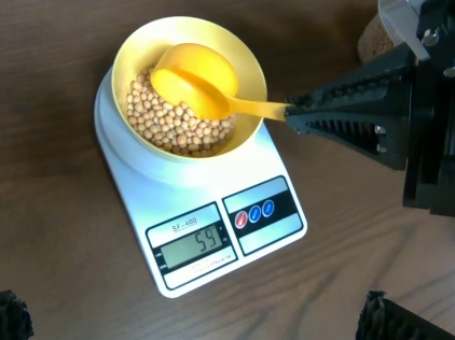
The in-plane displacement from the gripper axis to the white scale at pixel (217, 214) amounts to 1.8 cm right and 7.9 cm down.
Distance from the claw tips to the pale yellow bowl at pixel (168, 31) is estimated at 24.7 cm.
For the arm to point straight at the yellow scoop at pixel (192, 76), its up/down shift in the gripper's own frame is 3.9 cm up.
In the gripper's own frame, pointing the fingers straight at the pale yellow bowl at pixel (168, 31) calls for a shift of 2.2 cm left and 6.6 cm up.
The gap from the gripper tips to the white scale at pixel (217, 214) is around 21.4 cm.
